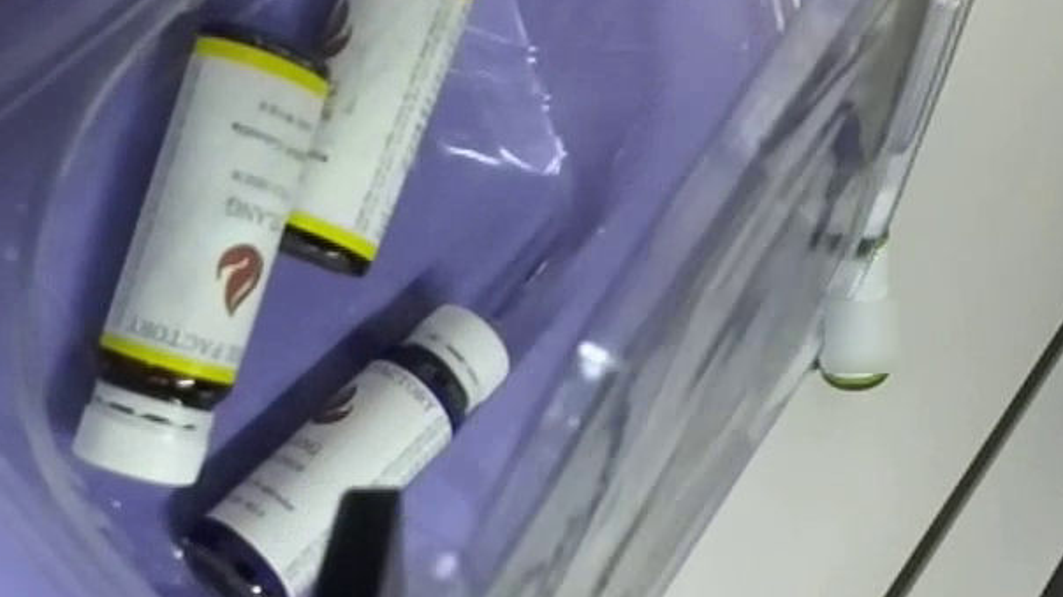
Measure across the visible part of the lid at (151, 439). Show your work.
Actual size ≈ 2.3 cm
Endpoints: (80, 419), (207, 456)
Size in the image = sqrt((207 - 80)^2 + (456 - 419)^2) = 132 px
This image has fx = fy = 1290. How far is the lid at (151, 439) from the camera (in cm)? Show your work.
Distance from the camera = focal length * actual size / size in the image = 1290 * 2.3 / 132 = 22.5 cm
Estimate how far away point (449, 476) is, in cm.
31.1
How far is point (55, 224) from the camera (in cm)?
22.6
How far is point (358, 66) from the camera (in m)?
0.24
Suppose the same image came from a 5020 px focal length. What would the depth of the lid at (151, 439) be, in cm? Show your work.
Distance from the camera = focal length * actual size / size in the image = 5020 * 2.3 / 132 = 87.5 cm
